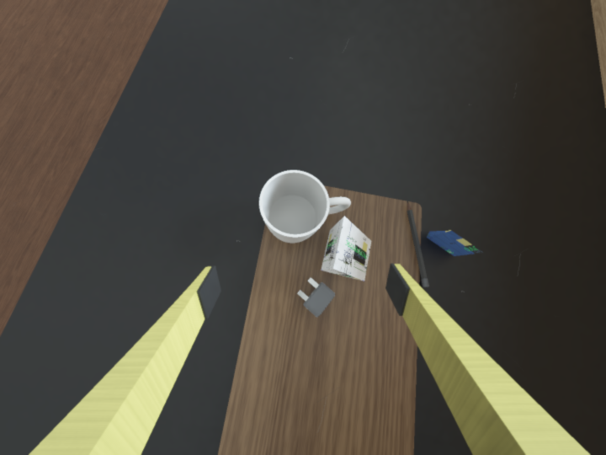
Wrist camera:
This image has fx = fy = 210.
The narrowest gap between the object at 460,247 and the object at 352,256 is 9.1 centimeters.
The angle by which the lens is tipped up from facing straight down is 14°.
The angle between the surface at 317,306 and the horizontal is 1°.
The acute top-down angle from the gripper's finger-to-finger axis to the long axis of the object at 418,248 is 85°.
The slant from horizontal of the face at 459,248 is 90°.
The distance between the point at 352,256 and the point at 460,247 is 16.6 centimeters.
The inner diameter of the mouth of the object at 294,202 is 7.7 centimeters.
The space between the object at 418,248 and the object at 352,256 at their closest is 6.4 centimeters.
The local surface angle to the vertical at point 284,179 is 2°.
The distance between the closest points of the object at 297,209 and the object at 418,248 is 10.9 centimeters.
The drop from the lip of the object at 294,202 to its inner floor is 6.7 centimeters.
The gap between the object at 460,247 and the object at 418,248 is 1.8 centimeters.
